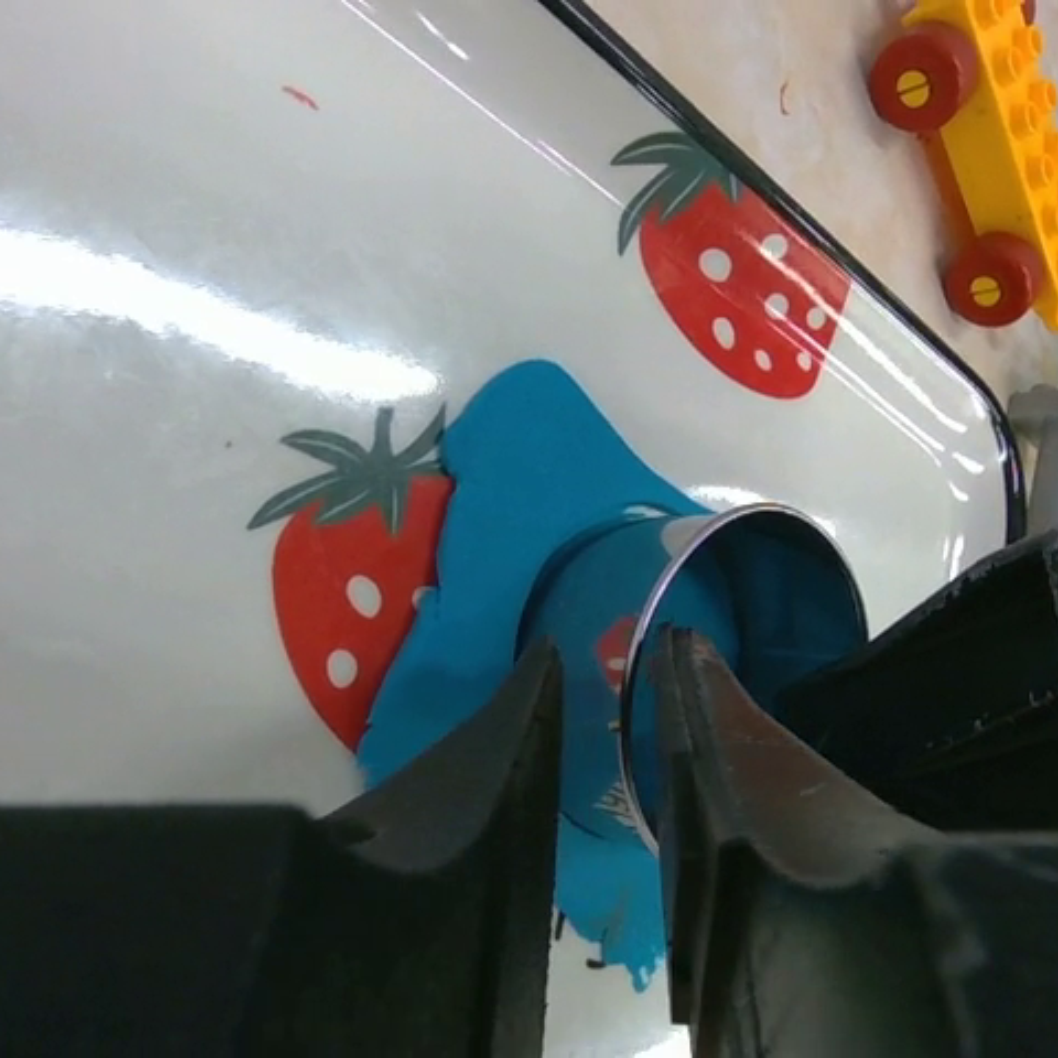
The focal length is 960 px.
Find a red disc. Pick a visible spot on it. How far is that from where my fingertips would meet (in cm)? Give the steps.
Where the fingertips would meet: pixel (622, 653), depth ≈ 14.9 cm
Red disc: pixel (920, 82), depth ≈ 26.1 cm
Ahead = object depth - fingertip depth = 26.1 - 14.9 = 11.2 cm
Right of the fingertips ≈ 8.2 cm
Down from the fingertips ≈ -14.2 cm
Distance = sqrt(ahead^2 + right^2 + down^2) = sqrt(11.2^2 + 8.2^2 + (-14.2)^2) = 19.9 cm
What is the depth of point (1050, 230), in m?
0.285
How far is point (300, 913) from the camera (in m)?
0.032
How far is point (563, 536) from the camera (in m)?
0.188
